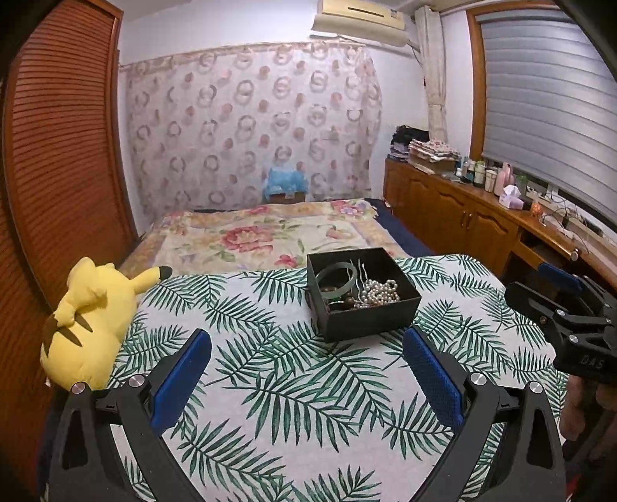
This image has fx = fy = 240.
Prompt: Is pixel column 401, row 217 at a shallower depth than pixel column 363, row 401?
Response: Nope

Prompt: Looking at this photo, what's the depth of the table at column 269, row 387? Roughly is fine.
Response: 23 centimetres

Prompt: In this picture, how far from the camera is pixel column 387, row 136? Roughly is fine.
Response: 206 centimetres

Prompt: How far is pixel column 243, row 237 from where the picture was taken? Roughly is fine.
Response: 117 centimetres

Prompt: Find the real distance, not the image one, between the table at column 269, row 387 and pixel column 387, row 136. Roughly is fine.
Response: 237 centimetres

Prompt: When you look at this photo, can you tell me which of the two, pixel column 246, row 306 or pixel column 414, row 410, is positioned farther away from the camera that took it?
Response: Pixel column 246, row 306

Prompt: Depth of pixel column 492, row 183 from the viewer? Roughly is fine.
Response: 126 centimetres

